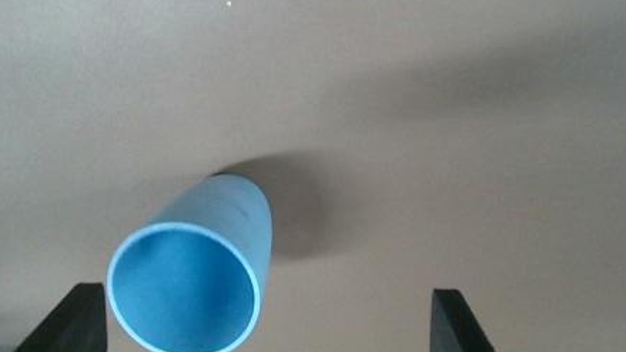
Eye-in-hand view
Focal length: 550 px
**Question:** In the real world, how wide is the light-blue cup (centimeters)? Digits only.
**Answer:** 10.2

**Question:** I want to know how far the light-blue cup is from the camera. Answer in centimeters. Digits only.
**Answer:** 35.1

